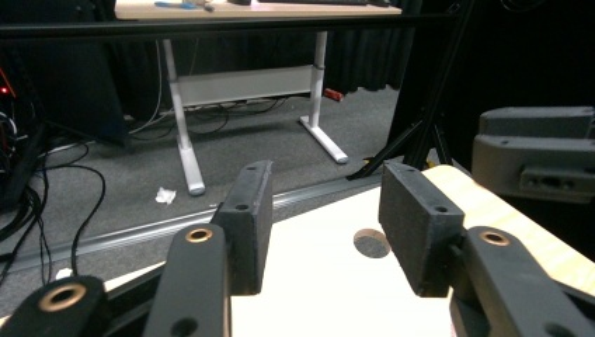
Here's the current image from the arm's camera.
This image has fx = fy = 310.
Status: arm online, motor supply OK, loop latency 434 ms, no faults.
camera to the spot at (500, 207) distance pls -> 0.5 m
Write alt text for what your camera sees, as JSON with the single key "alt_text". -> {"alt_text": "A robot gripper with two dark fingers over a pale wooden surface, with a desk on a grey carpet in the background."}
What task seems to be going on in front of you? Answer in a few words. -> No clear task; the gripper is open and empty
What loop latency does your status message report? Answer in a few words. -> 434 ms
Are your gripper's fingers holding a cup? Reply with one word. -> No
